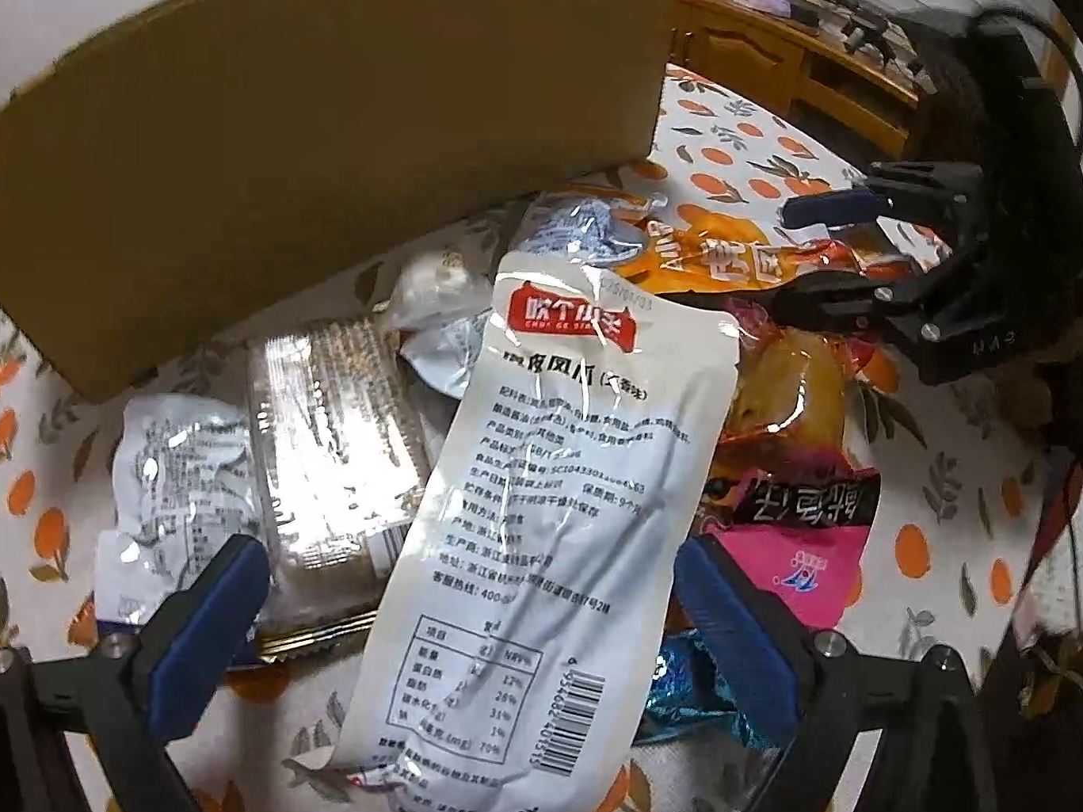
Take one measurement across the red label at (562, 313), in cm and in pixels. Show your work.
Real size ≈ 3.6 cm
Edge pixels: (510, 303), (636, 328)
Apparent size = √((636 − 510)² + (328 − 303)²) = 128 px
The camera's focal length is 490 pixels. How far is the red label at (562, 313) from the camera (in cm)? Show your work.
Distance from the camera = focal length × real size / apparent size = 490 × 3.6 / 128 = 13.8 cm
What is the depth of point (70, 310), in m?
0.123
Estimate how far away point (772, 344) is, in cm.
12.6
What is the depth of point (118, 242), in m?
0.119
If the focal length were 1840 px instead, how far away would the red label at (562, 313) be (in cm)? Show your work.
Distance from the camera = focal length × real size / apparent size = 1840 × 3.6 / 128 = 51.8 cm
